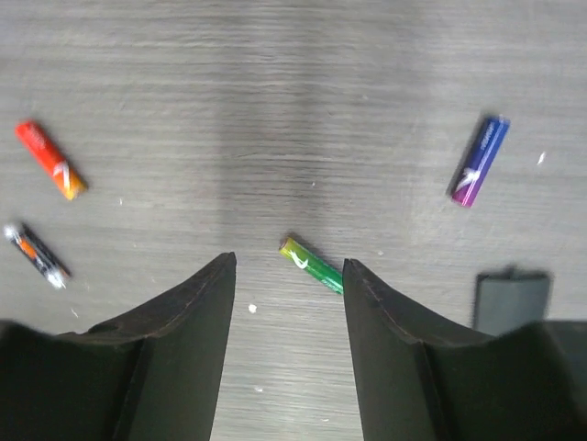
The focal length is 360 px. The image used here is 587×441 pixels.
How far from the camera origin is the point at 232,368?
230mm

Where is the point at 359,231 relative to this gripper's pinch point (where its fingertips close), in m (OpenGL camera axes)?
(0.037, 0.012, -0.044)

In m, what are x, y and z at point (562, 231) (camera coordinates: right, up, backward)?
(0.141, -0.006, -0.187)

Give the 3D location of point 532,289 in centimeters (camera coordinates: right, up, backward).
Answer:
(13.0, -3.8, -19.4)

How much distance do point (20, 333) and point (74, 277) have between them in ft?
0.68

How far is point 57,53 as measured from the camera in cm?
17.2

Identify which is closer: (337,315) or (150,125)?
(150,125)

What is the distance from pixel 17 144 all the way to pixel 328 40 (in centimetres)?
16.9

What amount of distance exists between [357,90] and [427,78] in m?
0.03

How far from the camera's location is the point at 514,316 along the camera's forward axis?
0.20 meters

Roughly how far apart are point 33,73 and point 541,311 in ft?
0.97

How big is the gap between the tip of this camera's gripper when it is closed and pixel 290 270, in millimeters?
55

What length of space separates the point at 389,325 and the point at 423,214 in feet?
0.40

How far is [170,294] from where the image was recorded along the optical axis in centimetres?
9.9

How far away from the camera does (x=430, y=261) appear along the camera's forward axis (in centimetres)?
19.7

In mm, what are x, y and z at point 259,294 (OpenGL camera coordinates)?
(-21, -43, -210)

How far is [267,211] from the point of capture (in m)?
0.19

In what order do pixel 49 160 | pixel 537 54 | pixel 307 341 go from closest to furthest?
pixel 537 54
pixel 49 160
pixel 307 341

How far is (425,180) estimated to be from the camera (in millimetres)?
182

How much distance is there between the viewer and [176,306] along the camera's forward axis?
89 mm

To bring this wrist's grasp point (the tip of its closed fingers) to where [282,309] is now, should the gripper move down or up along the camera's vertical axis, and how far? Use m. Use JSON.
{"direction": "down", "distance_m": 0.034}

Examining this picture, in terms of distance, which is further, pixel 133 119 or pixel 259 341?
pixel 259 341

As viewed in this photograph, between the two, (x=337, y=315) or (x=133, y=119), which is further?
(x=337, y=315)

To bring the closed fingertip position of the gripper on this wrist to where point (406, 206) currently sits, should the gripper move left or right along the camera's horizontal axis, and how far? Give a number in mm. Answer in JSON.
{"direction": "right", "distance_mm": 61}

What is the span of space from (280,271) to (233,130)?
81mm

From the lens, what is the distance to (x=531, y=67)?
0.16m

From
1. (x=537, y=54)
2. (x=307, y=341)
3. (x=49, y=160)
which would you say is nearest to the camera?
(x=537, y=54)
